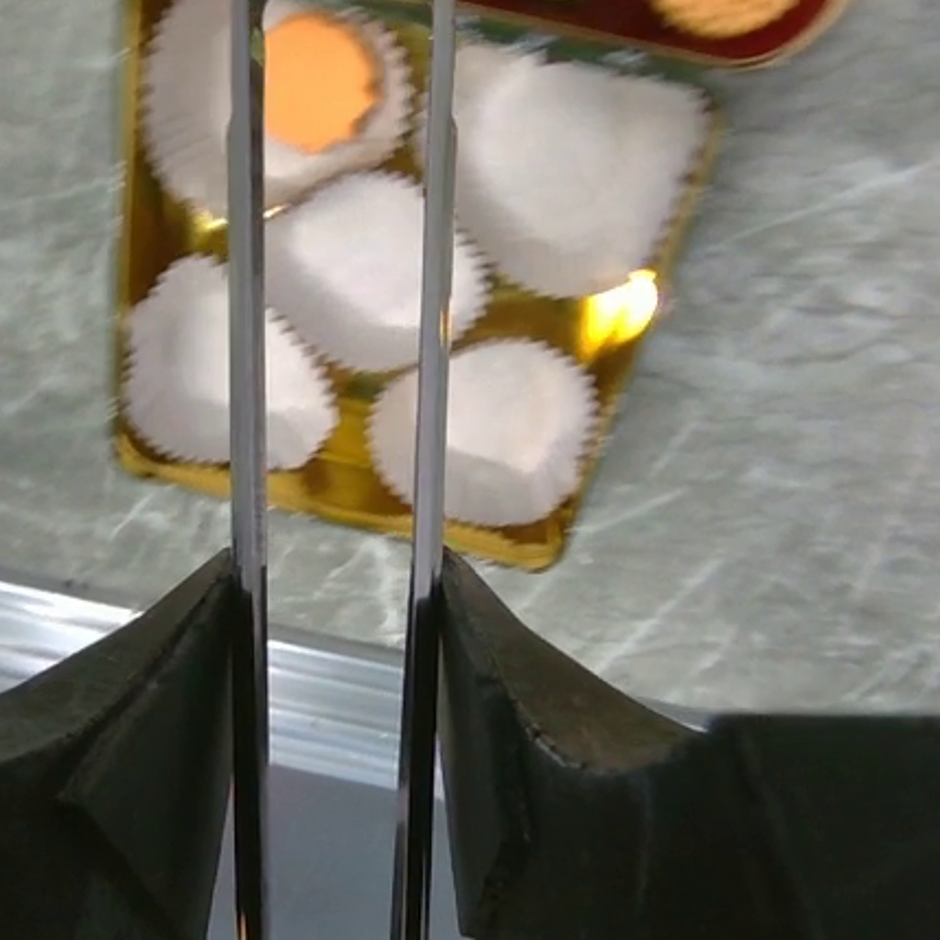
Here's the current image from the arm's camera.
If the image were cropped to keep only x >= width / 2, would the orange round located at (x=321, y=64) be cut out?

yes

If the orange round were dragged vertically to the bottom of the photo, would the bottom-left quarter contain it?

yes

